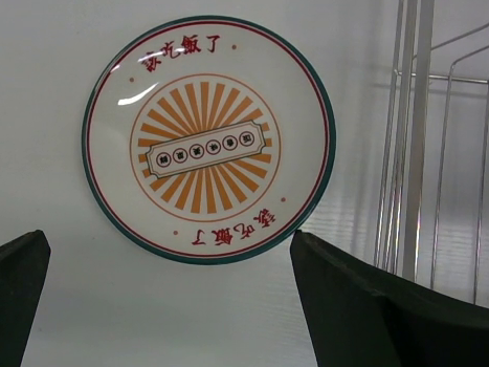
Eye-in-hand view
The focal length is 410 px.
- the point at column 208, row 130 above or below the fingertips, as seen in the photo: above
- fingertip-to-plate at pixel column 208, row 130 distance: 20.6 centimetres
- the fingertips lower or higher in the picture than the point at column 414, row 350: higher
